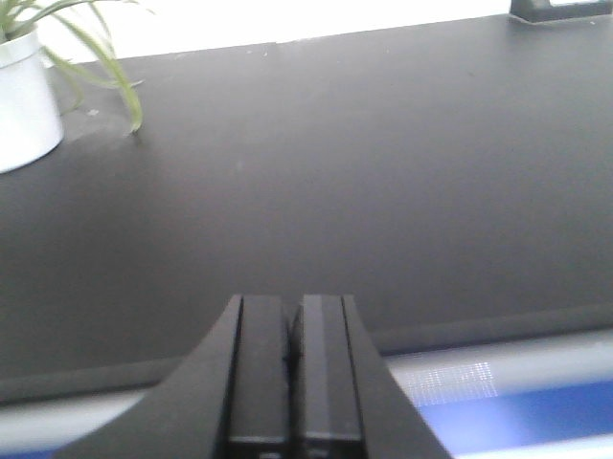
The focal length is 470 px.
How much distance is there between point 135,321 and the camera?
0.309 m

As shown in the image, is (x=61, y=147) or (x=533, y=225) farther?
(x=61, y=147)

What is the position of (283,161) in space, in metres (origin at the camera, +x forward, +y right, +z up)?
(0.491, -0.013, 0.049)

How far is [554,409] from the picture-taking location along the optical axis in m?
0.275

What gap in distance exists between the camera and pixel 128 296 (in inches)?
13.02

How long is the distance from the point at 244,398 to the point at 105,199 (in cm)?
41.6

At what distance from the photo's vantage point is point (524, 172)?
41.6 cm

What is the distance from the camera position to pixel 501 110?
1.749 ft

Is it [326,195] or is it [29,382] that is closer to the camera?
[29,382]

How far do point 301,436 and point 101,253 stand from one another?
0.342 meters

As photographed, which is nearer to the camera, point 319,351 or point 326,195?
point 319,351

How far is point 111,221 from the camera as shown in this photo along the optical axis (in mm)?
423

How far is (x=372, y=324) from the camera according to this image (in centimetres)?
28.6

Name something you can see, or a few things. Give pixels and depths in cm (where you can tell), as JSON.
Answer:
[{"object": "white pot", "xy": [21, 106], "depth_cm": 51.3}, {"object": "plant", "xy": [102, 60]}]

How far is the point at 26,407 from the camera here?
0.267 m

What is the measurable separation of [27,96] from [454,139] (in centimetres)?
45.8

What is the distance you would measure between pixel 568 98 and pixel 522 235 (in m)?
0.281

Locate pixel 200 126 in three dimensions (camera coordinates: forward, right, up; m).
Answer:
(0.597, -0.119, 0.103)
